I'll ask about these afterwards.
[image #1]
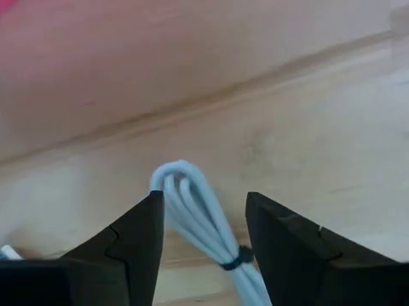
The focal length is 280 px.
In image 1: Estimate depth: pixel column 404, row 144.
about 127 mm
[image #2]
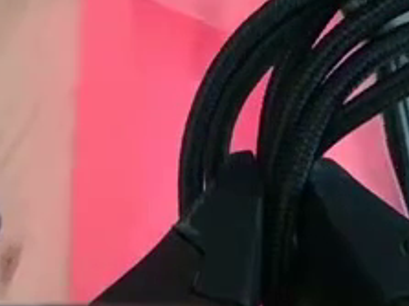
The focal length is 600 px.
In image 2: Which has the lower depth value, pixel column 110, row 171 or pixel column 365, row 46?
pixel column 365, row 46
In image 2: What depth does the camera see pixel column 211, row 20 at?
about 446 mm
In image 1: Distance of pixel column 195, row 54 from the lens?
about 115 mm
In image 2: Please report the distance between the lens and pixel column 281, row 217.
about 95 mm
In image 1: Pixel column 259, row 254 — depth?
about 93 mm
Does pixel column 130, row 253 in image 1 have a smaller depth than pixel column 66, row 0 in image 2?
yes
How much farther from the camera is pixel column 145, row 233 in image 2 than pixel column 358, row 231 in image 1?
178 mm
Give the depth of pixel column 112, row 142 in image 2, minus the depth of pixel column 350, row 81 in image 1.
195 mm
